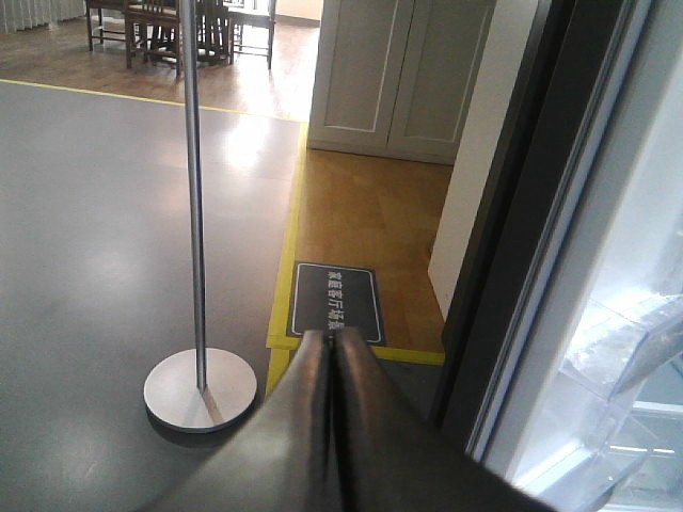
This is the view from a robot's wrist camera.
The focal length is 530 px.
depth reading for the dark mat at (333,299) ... 1.78m
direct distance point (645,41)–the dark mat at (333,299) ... 1.47m
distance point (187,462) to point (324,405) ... 1.22m
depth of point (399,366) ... 1.53m
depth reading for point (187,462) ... 1.16m
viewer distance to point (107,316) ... 1.57m
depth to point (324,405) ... 0.09m
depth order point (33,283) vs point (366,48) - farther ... point (366,48)
